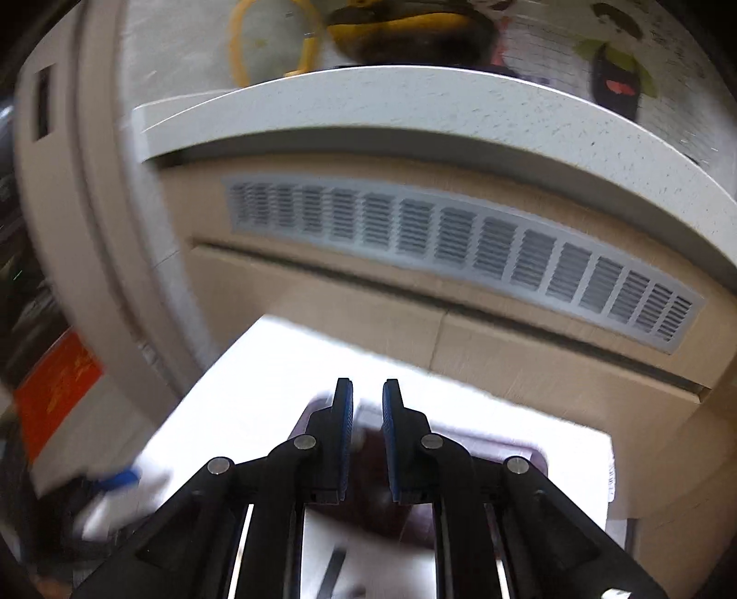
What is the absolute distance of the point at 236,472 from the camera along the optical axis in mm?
67

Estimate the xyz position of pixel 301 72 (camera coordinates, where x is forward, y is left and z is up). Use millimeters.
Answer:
(411, 134, 489)

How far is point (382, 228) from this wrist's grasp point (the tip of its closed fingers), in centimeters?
18.3

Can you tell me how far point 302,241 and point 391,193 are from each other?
12.7 cm

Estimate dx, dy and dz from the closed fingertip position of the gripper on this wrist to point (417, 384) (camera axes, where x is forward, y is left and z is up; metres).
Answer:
(0.216, -0.062, -0.054)

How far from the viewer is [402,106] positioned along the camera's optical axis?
0.169 m

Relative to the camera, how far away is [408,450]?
8.1cm

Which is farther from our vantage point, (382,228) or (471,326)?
(471,326)

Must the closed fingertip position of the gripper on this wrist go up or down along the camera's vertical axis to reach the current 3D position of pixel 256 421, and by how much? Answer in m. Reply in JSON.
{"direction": "down", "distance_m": 0.091}

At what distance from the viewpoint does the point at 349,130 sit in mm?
221

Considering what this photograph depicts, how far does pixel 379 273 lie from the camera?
0.302 metres

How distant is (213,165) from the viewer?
0.306m

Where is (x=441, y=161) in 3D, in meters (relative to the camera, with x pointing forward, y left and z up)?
(0.207, -0.062, 0.125)

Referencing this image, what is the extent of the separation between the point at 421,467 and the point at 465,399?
0.281 metres

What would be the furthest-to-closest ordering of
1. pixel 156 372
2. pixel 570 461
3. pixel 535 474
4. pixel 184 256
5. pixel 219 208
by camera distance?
pixel 156 372 → pixel 184 256 → pixel 219 208 → pixel 570 461 → pixel 535 474

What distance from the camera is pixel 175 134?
0.263 meters

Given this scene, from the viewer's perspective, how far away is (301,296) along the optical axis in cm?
38.0

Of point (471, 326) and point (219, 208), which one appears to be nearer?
point (471, 326)

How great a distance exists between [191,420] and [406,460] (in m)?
0.323

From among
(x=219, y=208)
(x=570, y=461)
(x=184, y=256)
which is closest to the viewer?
(x=570, y=461)

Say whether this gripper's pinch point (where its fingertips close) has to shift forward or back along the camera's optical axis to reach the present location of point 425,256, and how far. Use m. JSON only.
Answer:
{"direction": "forward", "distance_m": 0.136}

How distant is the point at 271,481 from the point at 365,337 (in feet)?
1.029

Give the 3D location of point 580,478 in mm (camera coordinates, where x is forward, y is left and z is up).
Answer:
(223, -255, -198)

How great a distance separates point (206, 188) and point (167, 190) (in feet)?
0.429

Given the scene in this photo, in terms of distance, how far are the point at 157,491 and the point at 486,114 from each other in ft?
1.541

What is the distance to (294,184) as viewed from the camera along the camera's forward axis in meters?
0.278

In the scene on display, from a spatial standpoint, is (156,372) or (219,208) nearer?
(219,208)
